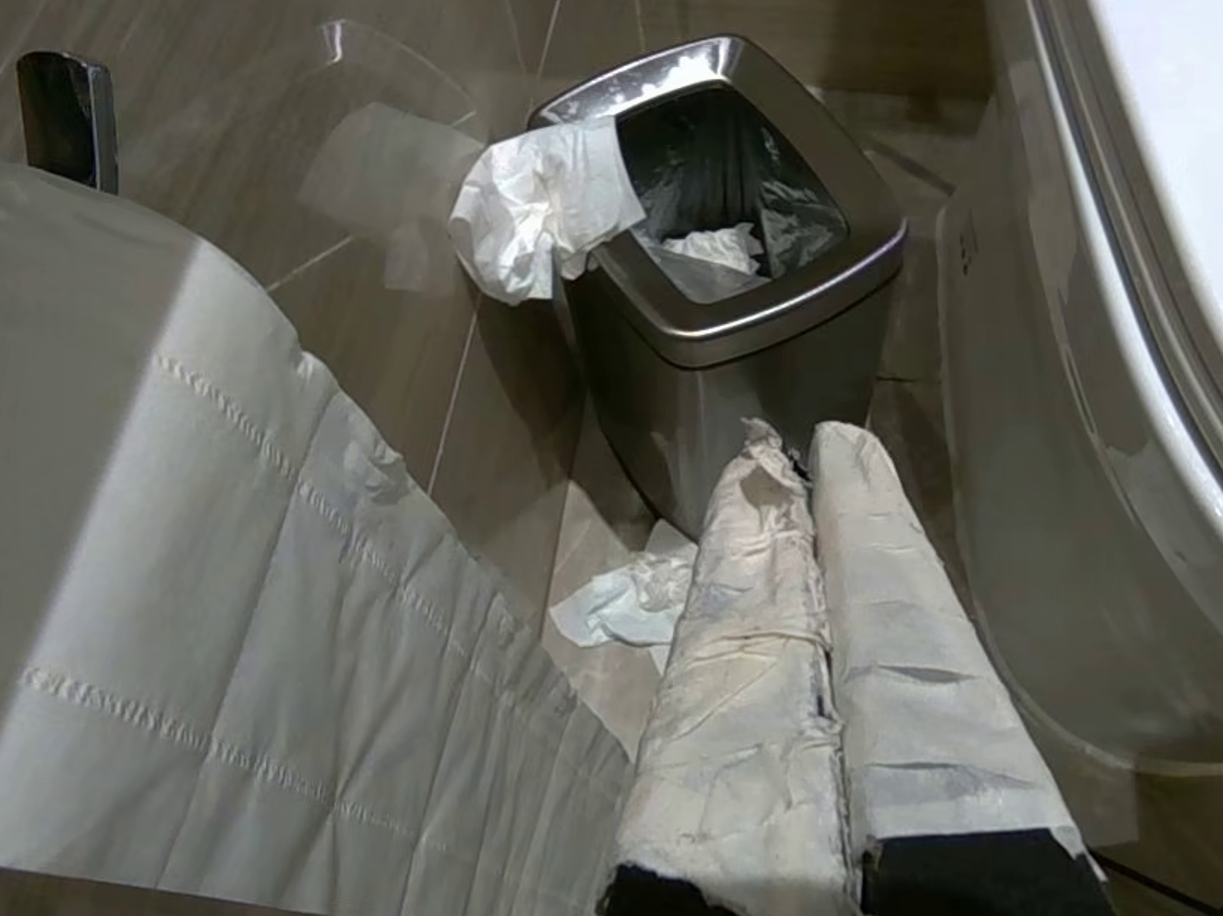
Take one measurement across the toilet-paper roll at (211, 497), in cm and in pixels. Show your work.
Actual size: about 10.4 cm
Edge pixels: (147, 886), (249, 275)
Apparent size = sqrt((249 - 147)^2 + (886 - 275)^2) = 619 px
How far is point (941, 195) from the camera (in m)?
0.95
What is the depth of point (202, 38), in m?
0.29
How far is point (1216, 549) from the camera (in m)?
0.35
